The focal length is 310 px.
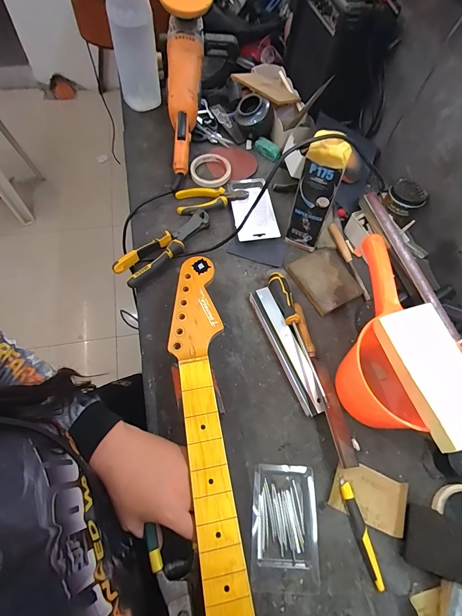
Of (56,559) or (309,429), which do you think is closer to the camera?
(56,559)

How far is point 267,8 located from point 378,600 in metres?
1.400

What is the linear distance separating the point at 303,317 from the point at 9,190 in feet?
4.945

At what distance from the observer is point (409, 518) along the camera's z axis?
42.4 cm

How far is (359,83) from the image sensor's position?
69.7 cm

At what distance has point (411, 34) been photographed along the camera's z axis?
606 mm

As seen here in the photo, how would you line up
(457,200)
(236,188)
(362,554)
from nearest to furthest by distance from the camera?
(362,554), (457,200), (236,188)

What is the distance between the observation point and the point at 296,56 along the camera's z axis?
30.20 inches

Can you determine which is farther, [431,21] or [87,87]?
[87,87]

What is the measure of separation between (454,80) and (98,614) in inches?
33.24

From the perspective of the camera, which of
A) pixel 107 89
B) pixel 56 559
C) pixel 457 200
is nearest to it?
pixel 56 559

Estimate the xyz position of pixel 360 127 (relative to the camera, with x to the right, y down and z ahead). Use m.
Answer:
(0.324, -0.451, 0.767)

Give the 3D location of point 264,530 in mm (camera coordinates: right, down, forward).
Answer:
(45, 301, 415)

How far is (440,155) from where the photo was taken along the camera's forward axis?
1.869 ft

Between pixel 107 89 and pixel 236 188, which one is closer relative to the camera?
pixel 236 188

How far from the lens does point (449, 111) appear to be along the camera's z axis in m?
0.543

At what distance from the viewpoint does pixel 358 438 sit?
476 millimetres

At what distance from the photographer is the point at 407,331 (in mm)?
405

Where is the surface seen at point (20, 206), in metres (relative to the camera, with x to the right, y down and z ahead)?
(-1.026, -0.496, 1.498)

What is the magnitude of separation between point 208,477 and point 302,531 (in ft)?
0.528

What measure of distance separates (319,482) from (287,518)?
0.218 ft

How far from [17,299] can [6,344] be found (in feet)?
4.168

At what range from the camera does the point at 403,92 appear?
64.4 cm
